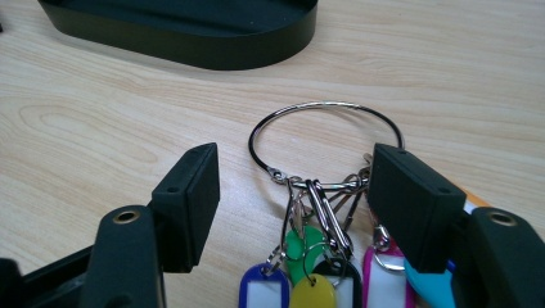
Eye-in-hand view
(1) depth of the surface at (19, 163)
A: 6.8 in
B: 30.0 in
C: 14.3 in
D: 63.1 in
Solution: A
(2) depth of the surface at (201, 288)
A: 8.5 in
B: 2.9 in
C: 14.5 in
D: 5.0 in
Solution: D
(3) depth of the surface at (365, 48)
A: 14.1 in
B: 29.4 in
C: 9.8 in
D: 20.4 in
Solution: C
(4) depth of the surface at (30, 239)
A: 3.0 in
B: 5.6 in
C: 1.6 in
D: 10.4 in
Solution: B
